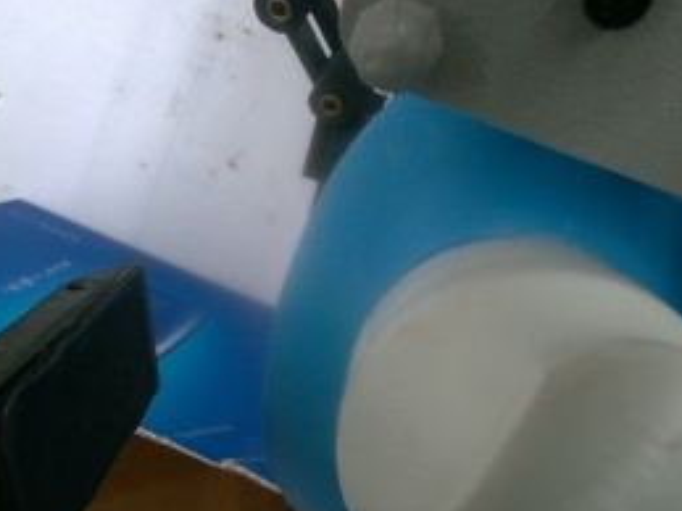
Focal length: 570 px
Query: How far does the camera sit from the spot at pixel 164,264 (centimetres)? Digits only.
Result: 37.7
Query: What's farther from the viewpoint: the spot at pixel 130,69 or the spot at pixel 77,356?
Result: spot at pixel 130,69
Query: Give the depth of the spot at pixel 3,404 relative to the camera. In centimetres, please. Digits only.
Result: 7.1
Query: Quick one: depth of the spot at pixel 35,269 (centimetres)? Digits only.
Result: 30.2
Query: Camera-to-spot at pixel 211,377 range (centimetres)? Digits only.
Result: 28.1
